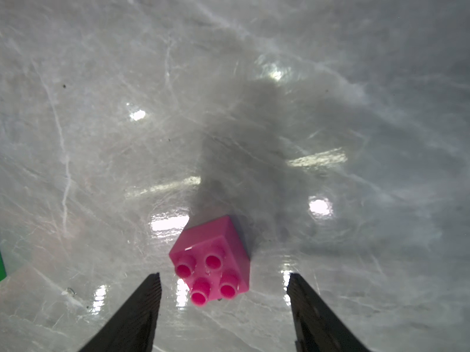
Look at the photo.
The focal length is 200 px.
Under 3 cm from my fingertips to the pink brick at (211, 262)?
yes
